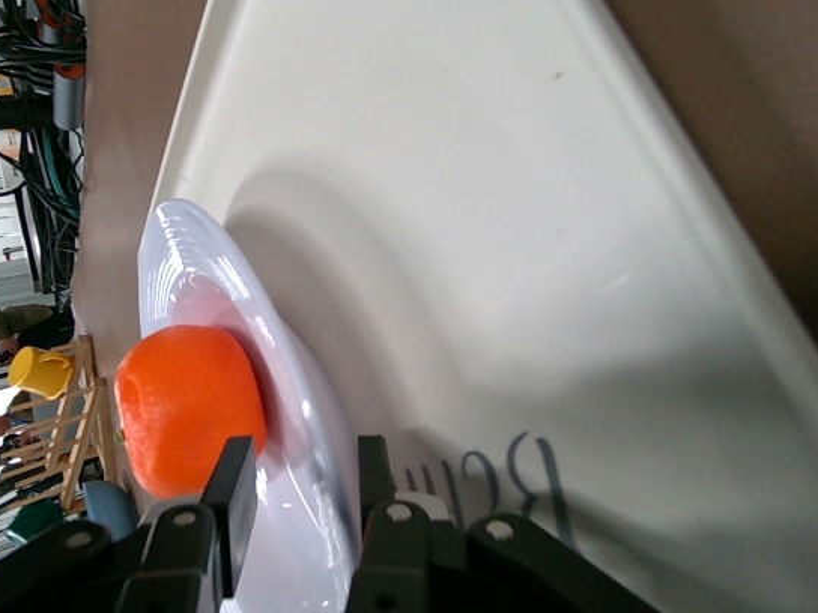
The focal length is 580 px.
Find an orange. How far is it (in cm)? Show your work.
Position in the image: (190, 416)
Edge pixels: (120, 428), (259, 388)
Apparent span = √((259 - 120)² + (428 - 388)²) = 145 px
True span ≈ 5.5 cm
Depth = focal length · true span / apparent span = 580 · 5.5 / 145 = 22.0 cm
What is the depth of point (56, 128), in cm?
83.3
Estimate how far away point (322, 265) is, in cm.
20.6
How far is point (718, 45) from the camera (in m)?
0.088
